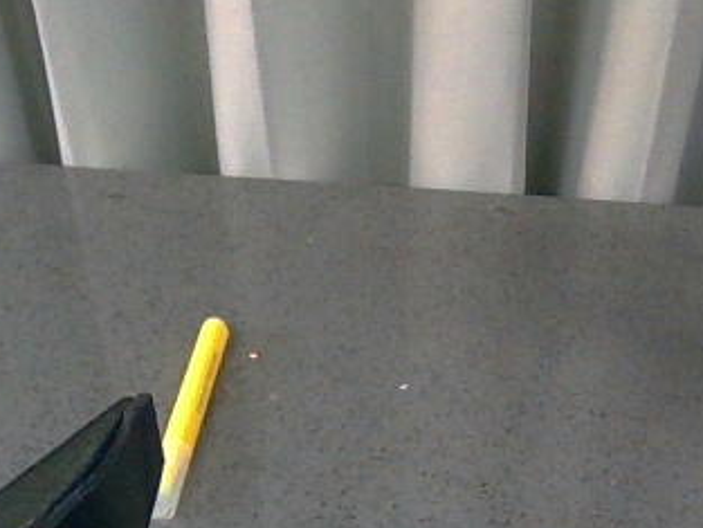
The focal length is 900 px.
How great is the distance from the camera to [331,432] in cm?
45.4

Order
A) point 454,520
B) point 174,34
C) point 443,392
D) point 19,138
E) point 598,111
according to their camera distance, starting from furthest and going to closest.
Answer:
point 19,138 > point 174,34 > point 598,111 > point 443,392 > point 454,520

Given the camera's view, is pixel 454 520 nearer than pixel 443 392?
Yes

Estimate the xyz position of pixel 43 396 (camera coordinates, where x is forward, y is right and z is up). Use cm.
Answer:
(48.3, -15.9, -6.9)

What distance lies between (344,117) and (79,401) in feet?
0.973

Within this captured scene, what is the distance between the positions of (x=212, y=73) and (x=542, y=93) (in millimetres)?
239

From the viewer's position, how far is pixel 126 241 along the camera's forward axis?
61.6 cm

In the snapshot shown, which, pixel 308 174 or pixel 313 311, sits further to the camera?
pixel 308 174

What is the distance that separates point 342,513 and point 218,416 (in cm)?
9.1

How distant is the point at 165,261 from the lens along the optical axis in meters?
0.593

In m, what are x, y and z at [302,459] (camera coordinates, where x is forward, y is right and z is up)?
(0.439, -0.023, -0.094)

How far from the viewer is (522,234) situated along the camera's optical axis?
0.618 metres

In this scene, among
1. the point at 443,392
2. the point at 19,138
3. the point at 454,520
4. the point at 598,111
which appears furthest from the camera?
the point at 19,138

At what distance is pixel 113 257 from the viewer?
1.965 feet

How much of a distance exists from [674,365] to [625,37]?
0.230 metres

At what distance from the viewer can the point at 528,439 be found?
1.469ft

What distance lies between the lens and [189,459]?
1.438ft

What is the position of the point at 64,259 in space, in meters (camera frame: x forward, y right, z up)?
(0.597, -0.185, 0.003)

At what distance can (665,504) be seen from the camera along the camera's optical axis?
1.339 ft

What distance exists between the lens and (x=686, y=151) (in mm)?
659

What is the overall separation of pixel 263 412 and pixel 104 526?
0.383 metres

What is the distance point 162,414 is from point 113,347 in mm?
69
